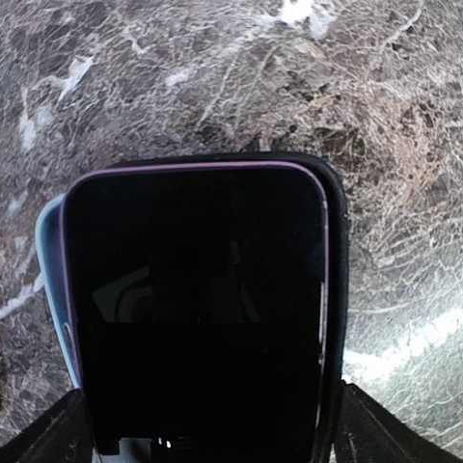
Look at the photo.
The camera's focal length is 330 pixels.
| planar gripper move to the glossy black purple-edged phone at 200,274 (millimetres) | 4 left, 42 up |
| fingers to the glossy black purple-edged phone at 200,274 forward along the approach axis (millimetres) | 12 |
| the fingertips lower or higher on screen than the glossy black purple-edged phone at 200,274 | lower |
